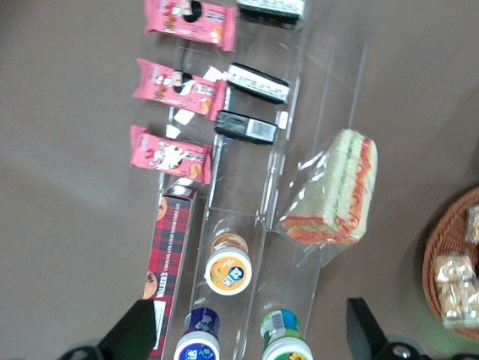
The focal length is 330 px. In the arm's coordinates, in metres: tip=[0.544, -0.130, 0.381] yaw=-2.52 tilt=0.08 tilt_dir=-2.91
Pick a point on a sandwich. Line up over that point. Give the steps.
Sandwich: at (327, 213)
Where the gripper would land: (253, 185)
Offset right in the image ≈ 0.067 m
Offset up in the image ≈ 0.008 m, after correcting for the viewing angle (in raw pixels, the point is below the landing spot)
Image right, in the arm's axes = (cos(yaw), sin(yaw)) = (cos(-2.52), sin(-2.52)) = (-0.813, -0.582)
Image up, in the arm's axes = (-sin(yaw), cos(yaw)) = (0.582, -0.813)
Move = offset right × image right + offset up × image up = 0.067 × (-0.813, -0.582) + 0.008 × (0.582, -0.813) = (-0.050, -0.045) m
Goal = tip + move = (0.544, -0.130) + (-0.050, -0.045) = (0.494, -0.175) m
Length of the move = √((-0.050)² + (-0.045)²) = 0.067 m
Lined up already (within 0.02 m)? 0.067 ≥ 0.02, so no
